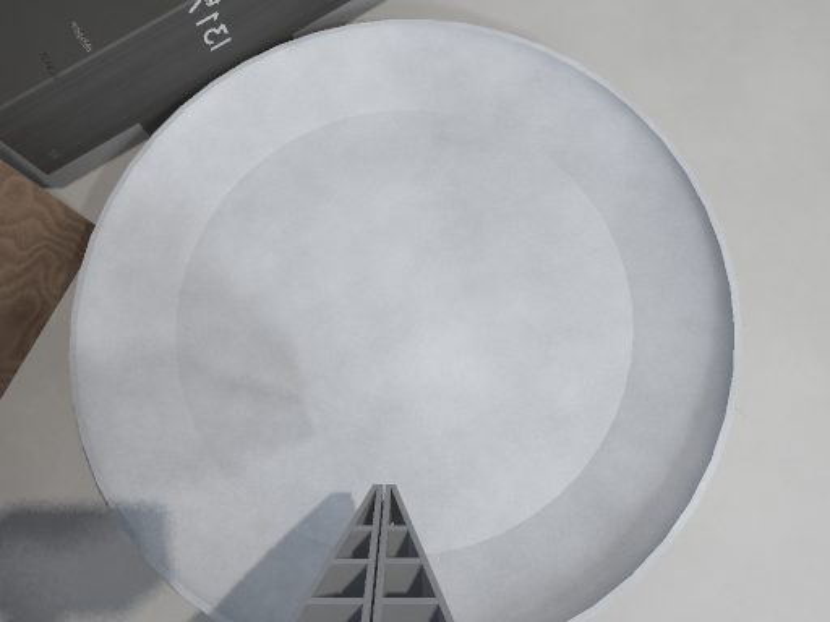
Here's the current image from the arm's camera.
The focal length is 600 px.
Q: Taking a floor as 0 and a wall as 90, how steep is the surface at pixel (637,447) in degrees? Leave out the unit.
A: 19
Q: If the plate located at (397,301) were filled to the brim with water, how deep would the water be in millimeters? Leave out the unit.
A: 14
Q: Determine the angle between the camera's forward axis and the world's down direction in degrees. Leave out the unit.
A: 15
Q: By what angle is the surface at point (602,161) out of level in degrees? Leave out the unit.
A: 19
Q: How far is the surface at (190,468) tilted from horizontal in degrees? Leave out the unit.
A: 18
